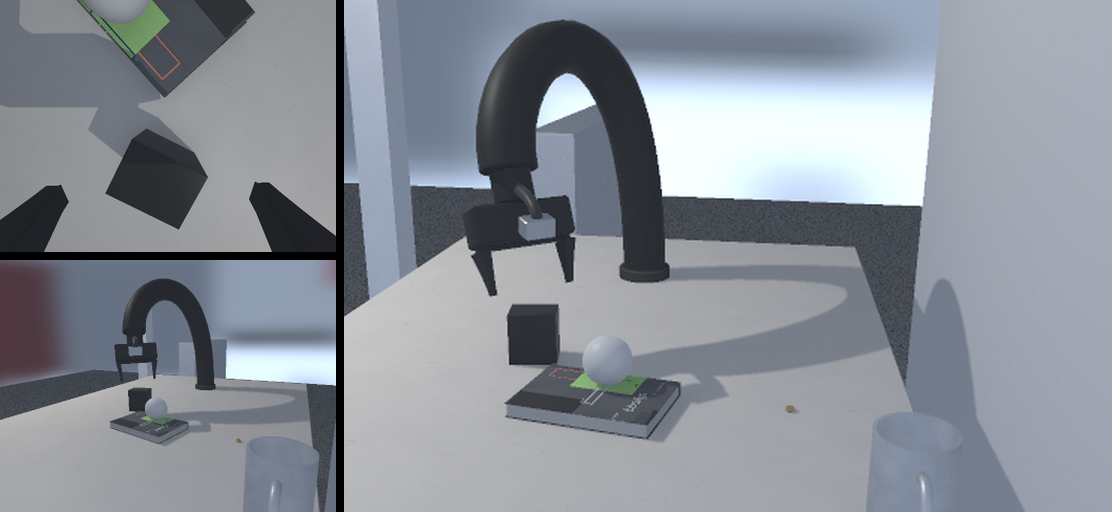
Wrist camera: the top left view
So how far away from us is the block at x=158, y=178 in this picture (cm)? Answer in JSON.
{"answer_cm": 11.6}
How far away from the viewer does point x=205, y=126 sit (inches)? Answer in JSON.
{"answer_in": 7.1}
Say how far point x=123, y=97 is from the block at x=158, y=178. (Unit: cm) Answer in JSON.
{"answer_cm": 10.4}
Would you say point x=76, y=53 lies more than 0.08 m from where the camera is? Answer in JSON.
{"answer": true}
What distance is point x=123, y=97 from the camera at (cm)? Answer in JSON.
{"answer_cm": 17.9}
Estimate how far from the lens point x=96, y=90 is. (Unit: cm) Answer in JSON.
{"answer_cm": 17.9}
